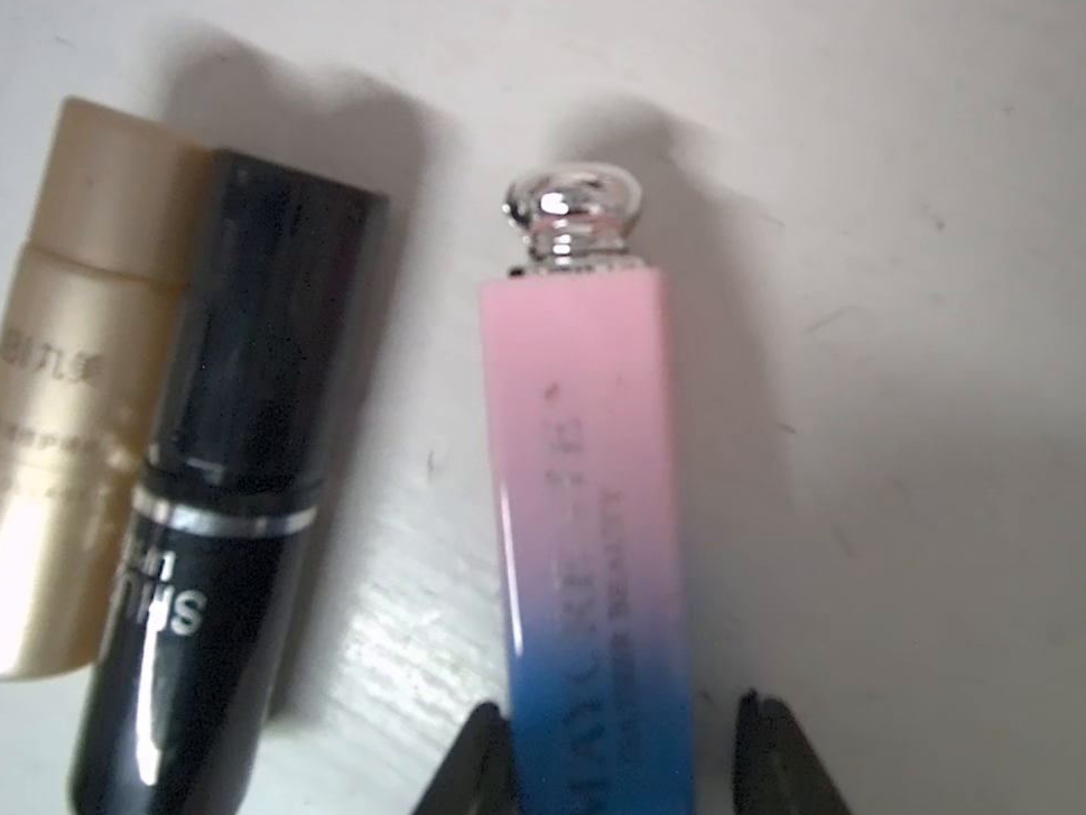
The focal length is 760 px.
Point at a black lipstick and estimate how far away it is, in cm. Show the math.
Location: (223, 510)
Opposite edges: (134, 491), (303, 531)
Size in pixels = √((303 - 134)² + (531 - 491)²) = 174 px
Physical size ≈ 2.0 cm
Distance = focal length × physical size / size in pixels = 760 × 2.0 / 174 = 8.7 cm
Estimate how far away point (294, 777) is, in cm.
10.3
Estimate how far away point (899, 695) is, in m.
0.095
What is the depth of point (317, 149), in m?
0.098
